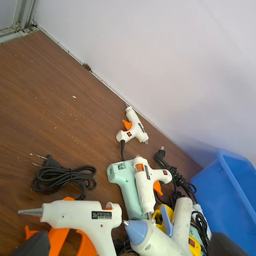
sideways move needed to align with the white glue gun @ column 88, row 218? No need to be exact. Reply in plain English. In the left-right direction, the white glue gun @ column 88, row 218 is displaced from the claw by 5 centimeters left.
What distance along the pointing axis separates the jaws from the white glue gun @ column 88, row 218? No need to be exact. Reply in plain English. The forward distance from the fingertips along the gripper's axis to the white glue gun @ column 88, row 218 is 8 centimeters.
